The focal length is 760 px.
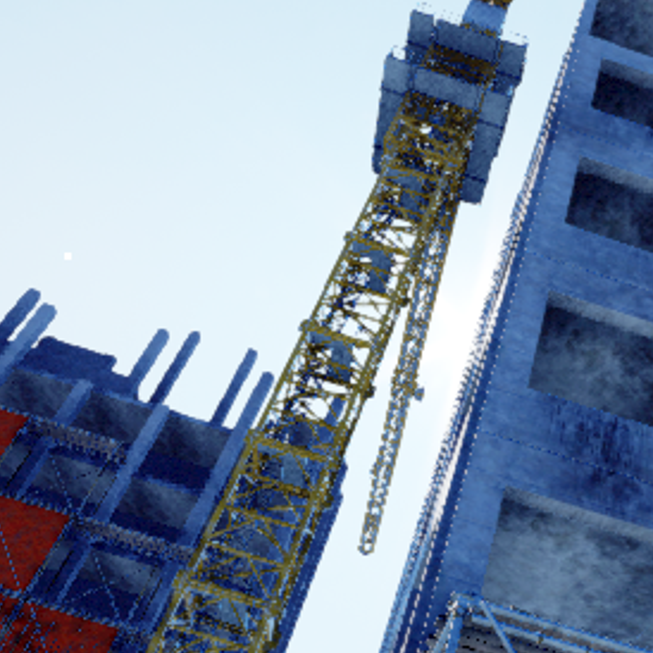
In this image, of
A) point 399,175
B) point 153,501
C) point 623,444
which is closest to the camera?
point 623,444

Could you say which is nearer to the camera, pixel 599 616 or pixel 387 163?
pixel 599 616

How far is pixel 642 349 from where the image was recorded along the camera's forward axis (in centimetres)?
1301

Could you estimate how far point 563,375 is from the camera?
14.1 metres

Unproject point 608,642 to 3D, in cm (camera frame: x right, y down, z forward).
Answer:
(200, 222, 487)

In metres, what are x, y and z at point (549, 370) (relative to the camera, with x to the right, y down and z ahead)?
(4.24, 0.84, 14.11)

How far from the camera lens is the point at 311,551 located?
47.7 m

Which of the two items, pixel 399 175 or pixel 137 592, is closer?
pixel 399 175

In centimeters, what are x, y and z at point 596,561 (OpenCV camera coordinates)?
(420, 360, 1092)

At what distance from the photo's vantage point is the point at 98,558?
35344 millimetres

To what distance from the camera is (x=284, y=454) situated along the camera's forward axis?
23121 millimetres

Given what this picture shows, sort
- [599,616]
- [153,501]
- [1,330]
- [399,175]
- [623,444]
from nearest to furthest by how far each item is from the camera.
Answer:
1. [623,444]
2. [599,616]
3. [399,175]
4. [153,501]
5. [1,330]

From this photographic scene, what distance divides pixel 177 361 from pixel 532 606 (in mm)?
42455

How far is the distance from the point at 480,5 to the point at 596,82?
2826cm

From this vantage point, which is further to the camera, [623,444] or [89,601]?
[89,601]

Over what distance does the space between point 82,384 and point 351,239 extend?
18.0 meters

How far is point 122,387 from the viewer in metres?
45.9

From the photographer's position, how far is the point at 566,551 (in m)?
11.0

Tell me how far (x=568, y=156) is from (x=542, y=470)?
24.5 feet

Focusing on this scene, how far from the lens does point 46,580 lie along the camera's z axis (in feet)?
123

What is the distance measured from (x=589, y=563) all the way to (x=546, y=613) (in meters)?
2.03

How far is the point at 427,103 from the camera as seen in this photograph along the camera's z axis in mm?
39618

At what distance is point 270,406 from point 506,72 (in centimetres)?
2340
